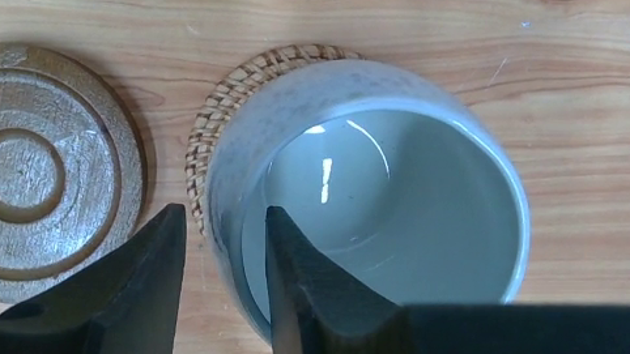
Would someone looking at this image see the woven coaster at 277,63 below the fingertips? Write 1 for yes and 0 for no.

0

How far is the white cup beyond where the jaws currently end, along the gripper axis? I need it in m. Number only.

0.045

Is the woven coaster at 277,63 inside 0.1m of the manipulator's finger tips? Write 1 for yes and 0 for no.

1

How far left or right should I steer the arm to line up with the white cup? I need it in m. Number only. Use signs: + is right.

0.062

